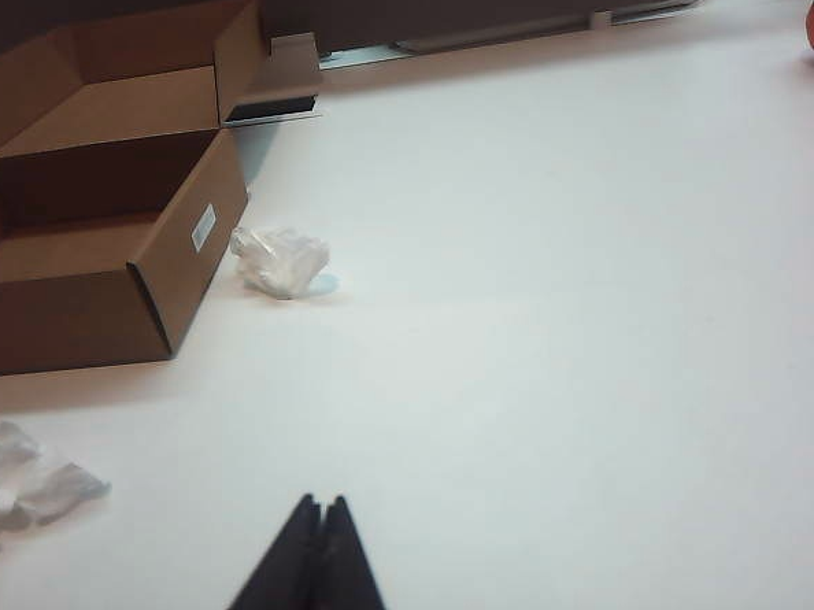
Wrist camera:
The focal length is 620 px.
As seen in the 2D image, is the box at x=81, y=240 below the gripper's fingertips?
No.
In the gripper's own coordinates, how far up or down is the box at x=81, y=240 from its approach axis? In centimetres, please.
14.1 centimetres down.
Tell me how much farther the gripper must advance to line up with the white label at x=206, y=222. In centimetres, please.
29.7 centimetres.
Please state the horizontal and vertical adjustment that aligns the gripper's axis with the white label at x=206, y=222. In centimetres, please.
11.1 centimetres to the left, 9.7 centimetres down.
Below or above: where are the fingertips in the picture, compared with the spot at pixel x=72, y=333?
Below.
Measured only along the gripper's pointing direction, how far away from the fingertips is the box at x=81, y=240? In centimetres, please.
35.2 centimetres.
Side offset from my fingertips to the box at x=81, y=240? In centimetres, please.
22.7 centimetres to the left.
